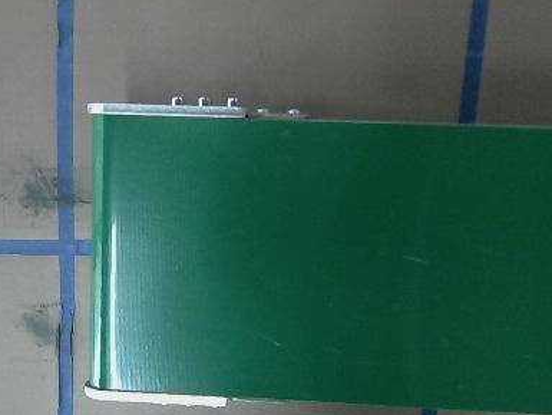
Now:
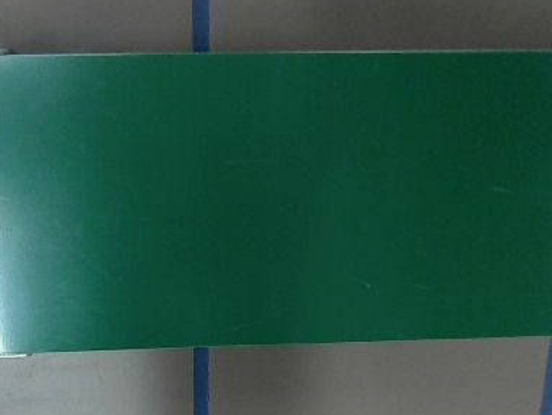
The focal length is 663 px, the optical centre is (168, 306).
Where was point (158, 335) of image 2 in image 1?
[419, 395]
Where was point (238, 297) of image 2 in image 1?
[506, 366]
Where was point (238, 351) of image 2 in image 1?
[468, 414]
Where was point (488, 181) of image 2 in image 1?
out of view
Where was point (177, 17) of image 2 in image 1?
[446, 86]
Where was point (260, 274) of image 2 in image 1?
[531, 345]
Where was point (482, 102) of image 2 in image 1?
out of view
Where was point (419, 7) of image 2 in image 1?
out of view
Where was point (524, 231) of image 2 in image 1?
out of view
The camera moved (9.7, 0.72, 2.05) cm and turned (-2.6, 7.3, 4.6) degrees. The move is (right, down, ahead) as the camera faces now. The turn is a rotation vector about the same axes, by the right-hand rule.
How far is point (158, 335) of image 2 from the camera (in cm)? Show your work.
Match in image 1: (419, 395)
Lens distortion: small
Without the rotation = (419, 395) rotated by (2.6, -7.3, -4.6) degrees = (330, 345)
Parallax in x = 330 − 158 = 172 px
Pixels from centre = 330 − 168 = 162 px
Depth = (focal length × move right − pixels from centre × move ahead) / parallax = (663 × 9.7 − 162 × 2.05) / 172 = (6431.1 − 332.1) / 172 = 6099 / 172 = 35.5 cm
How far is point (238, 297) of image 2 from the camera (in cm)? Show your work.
Match in image 1: (506, 366)
Lens distortion: small
Without the rotation = (506, 366) rotated by (2.6, -7.3, -4.6) degrees = (407, 311)
Parallax in x = 407 − 238 = 169 px
Pixels from centre = 407 − 168 = 239 px
Depth = (focal length × move right − pixels from centre × move ahead) / parallax = (663 × 9.7 − 239 × 2.05) / 169 = (6431.1 − 489.95) / 169 = 5941.15 / 169 = 35.2 cm
